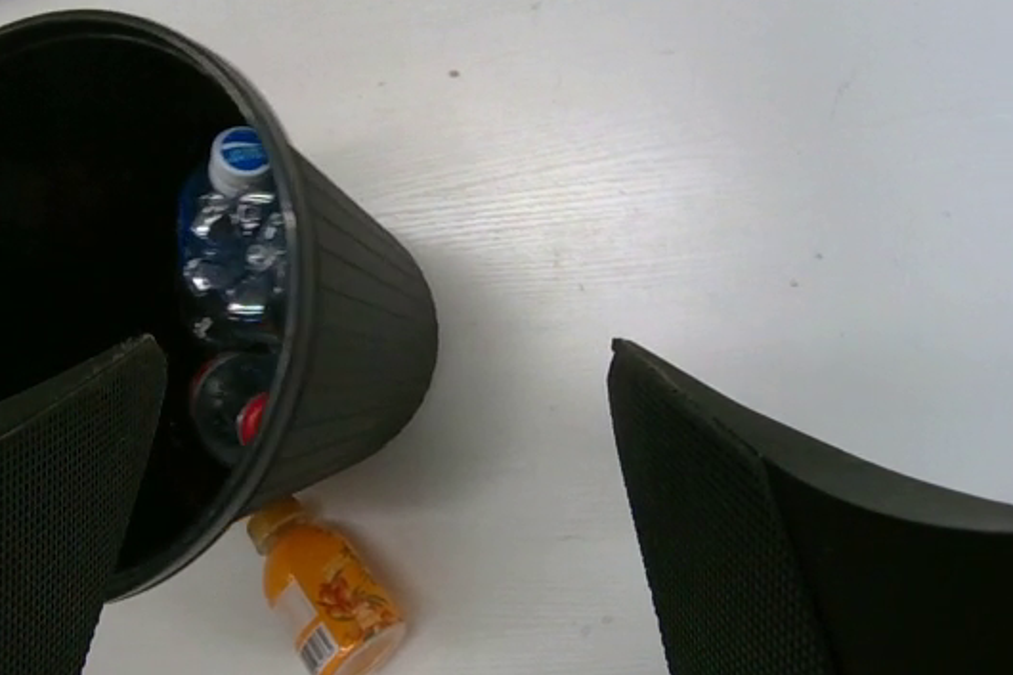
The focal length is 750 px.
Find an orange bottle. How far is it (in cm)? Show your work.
Pixel: (344, 624)
Opposite edges: (277, 615), (359, 563)
Apparent size = √((359 - 277)² + (615 - 563)²) = 97 px
True size ≈ 5.9 cm
Distance from the camera = focal length · true size / apparent size = 750 · 5.9 / 97 = 45.6 cm
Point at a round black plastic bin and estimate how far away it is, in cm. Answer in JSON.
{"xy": [18, 184], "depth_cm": 38.3}
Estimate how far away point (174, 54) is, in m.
0.293
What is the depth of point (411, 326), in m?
0.437
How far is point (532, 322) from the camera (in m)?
0.500
